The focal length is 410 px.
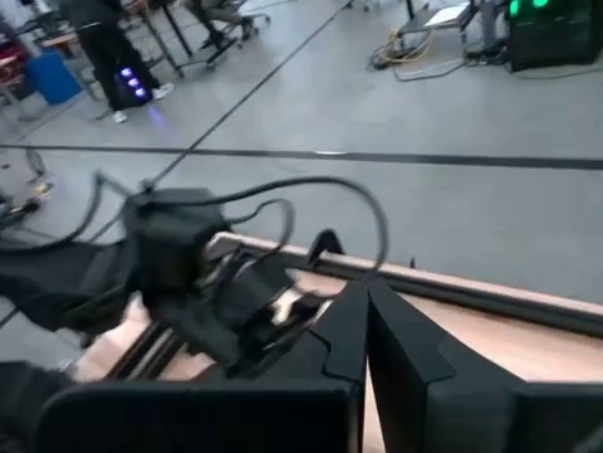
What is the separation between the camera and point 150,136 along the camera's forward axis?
3947mm

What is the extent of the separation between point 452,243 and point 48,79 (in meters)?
5.899

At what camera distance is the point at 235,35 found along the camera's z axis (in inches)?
203.70

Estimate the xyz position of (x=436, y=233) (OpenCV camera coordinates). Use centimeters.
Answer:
(62.2, 3.2, 183.6)

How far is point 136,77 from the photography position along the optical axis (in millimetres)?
4635

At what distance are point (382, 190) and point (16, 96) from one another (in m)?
6.074

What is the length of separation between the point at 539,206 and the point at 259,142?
201.5cm

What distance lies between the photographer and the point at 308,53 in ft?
13.527

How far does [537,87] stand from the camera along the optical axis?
236.1 cm

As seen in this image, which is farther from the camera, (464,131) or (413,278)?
(464,131)

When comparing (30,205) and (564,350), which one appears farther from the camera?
(30,205)

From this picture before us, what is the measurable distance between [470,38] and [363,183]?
164.7cm

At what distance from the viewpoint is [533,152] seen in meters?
1.980

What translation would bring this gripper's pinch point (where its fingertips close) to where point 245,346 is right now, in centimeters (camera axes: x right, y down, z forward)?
(-6.2, 7.7, 22.1)

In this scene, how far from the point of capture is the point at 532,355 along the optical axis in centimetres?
43.9

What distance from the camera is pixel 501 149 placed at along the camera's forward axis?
208.9cm

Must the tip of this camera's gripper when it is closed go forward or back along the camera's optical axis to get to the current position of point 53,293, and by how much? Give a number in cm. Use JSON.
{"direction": "forward", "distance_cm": 22.8}

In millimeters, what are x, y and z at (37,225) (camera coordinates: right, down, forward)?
(-2097, -4, 3362)

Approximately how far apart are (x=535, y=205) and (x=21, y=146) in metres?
5.451

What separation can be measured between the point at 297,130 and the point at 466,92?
1.206 m

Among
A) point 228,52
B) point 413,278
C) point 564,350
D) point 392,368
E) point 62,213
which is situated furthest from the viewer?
point 228,52

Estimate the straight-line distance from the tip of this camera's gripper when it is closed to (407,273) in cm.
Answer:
48.4

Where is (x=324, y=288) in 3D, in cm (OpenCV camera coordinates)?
(3.7, 9.5, 62.1)

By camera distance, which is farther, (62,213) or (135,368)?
(62,213)

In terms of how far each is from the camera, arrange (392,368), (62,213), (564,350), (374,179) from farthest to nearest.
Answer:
(62,213) → (374,179) → (564,350) → (392,368)

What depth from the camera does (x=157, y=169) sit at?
132.31 inches

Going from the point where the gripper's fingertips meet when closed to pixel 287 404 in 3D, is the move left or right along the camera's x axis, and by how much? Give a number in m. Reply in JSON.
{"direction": "left", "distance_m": 0.019}
